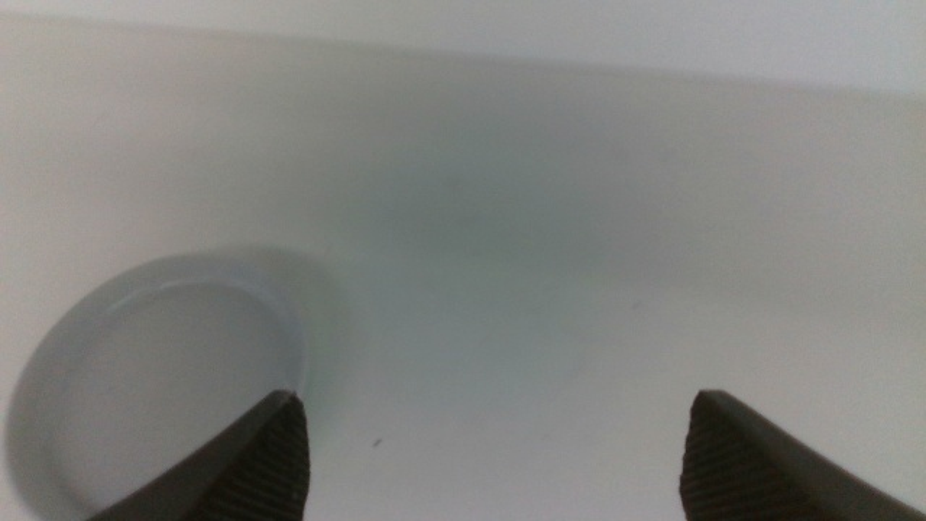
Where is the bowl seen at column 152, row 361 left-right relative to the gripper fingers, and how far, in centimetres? left 22.0
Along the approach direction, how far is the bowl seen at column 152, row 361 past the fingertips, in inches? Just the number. 11.7
